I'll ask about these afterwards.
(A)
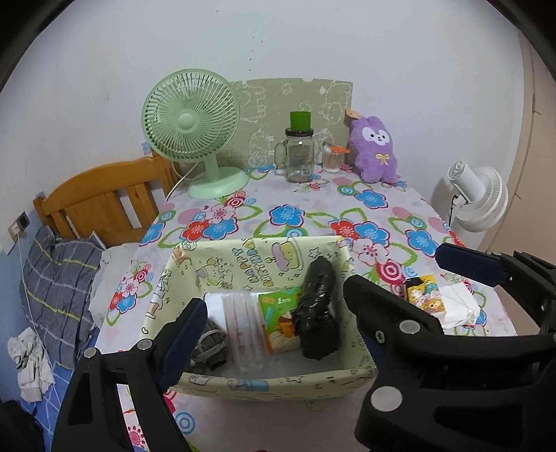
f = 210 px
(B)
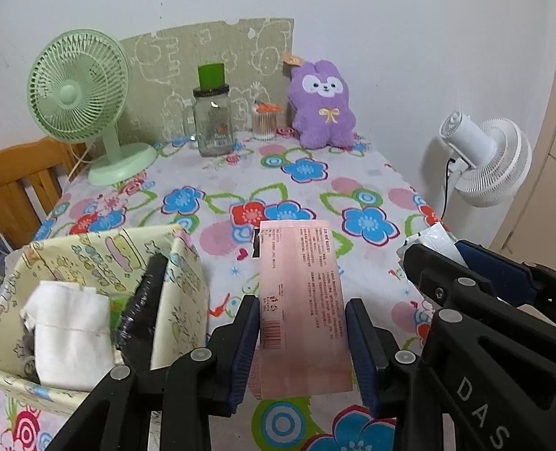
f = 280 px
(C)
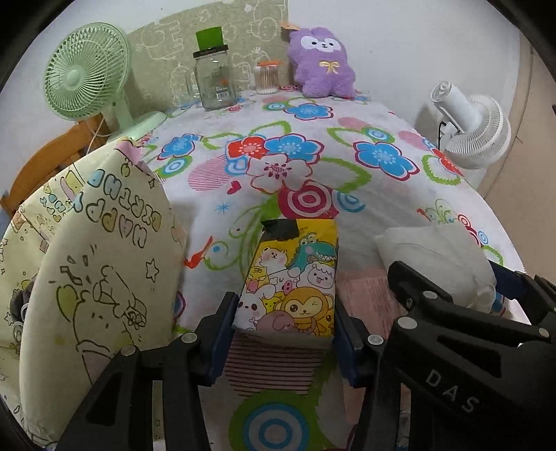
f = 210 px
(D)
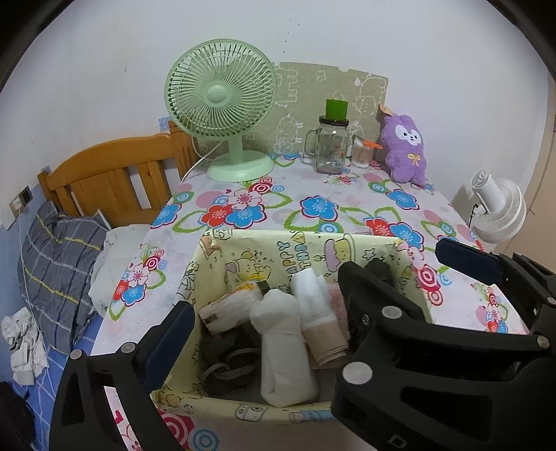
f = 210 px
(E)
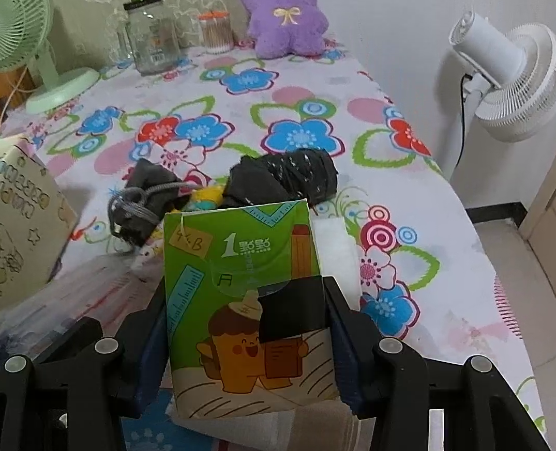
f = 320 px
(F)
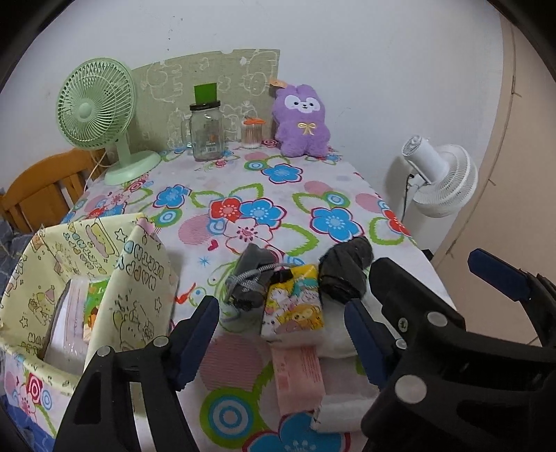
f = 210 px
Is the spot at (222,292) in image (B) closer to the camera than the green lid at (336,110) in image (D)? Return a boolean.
true
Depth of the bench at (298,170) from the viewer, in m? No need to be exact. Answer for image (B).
~0.49 metres
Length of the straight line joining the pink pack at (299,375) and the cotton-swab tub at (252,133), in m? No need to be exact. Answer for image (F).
~0.52 metres
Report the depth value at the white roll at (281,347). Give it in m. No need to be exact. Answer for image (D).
~0.13 metres
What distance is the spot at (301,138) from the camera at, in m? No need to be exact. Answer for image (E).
~0.31 metres
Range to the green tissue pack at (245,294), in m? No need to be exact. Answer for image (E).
~0.10 metres
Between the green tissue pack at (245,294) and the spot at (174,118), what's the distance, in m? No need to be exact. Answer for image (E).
~0.32 metres
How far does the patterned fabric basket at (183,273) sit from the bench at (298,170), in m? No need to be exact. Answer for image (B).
~0.34 metres
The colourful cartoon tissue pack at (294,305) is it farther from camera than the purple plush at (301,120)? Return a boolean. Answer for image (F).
false
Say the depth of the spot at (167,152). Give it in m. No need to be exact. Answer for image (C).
~0.27 metres
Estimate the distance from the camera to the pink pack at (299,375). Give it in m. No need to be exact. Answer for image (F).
~0.15 metres
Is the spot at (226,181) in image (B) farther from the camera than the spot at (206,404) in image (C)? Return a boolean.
true
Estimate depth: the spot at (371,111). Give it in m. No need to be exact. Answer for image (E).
~0.34 metres
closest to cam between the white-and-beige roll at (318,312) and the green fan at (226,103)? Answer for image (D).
the white-and-beige roll
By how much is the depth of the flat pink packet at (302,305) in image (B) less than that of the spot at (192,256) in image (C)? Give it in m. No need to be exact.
0.04 metres
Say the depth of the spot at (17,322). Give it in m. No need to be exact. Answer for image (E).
~0.10 metres
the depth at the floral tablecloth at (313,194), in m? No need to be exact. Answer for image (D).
~0.43 metres
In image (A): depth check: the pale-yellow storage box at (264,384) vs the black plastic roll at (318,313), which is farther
the black plastic roll
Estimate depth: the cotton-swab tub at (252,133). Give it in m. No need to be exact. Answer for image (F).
~0.49 metres
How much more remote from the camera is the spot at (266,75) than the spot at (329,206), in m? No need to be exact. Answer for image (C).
~0.19 metres
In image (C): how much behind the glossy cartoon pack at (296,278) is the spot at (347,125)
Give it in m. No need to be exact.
~0.16 metres
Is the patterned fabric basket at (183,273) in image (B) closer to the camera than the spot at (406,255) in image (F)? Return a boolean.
true
